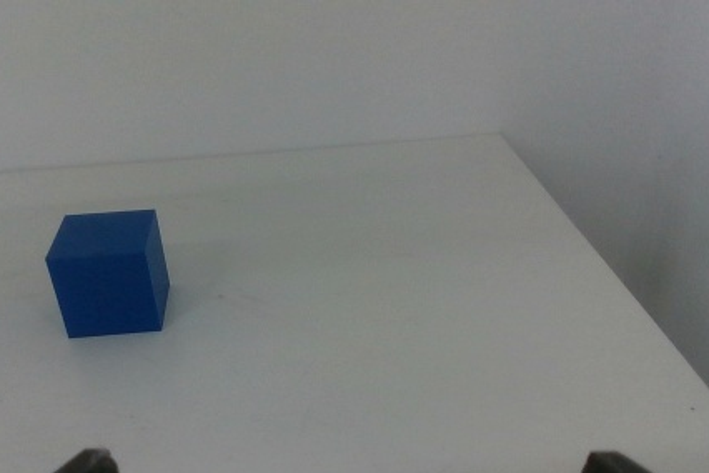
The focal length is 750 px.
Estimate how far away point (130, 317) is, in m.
0.41
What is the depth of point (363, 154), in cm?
61.9
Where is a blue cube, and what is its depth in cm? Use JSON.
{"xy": [109, 275], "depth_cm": 39.3}
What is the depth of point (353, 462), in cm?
32.4
